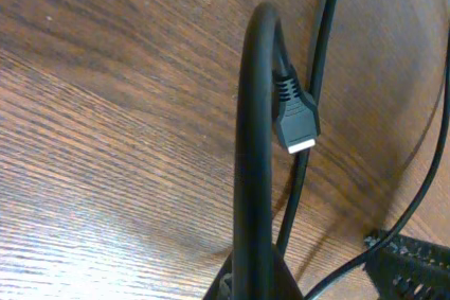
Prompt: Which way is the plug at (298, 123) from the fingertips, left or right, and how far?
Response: About 17 millimetres right.

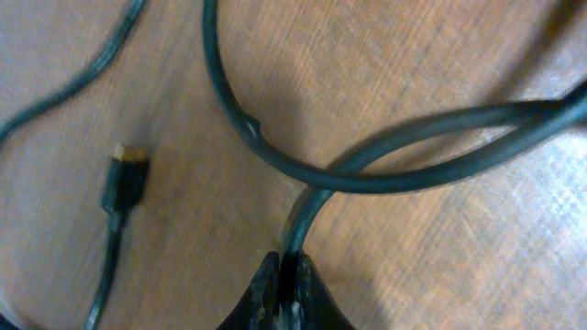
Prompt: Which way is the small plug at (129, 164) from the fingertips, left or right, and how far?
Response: About 65 millimetres left.

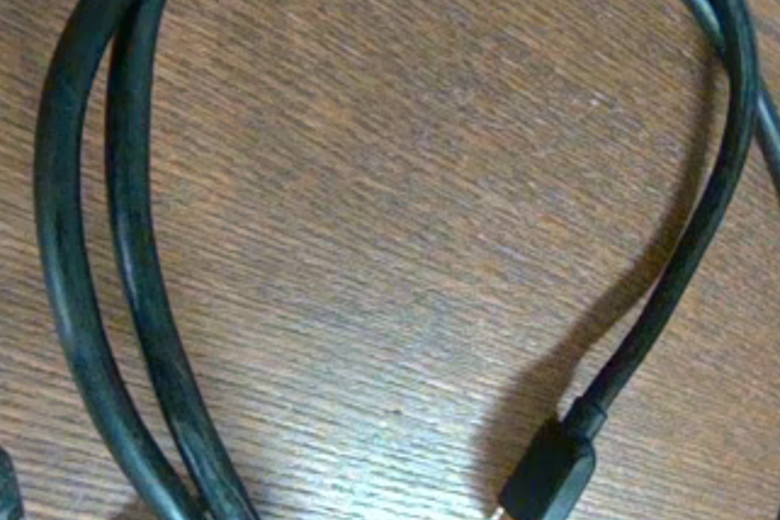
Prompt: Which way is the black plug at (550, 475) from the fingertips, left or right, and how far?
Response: About 29 millimetres right.

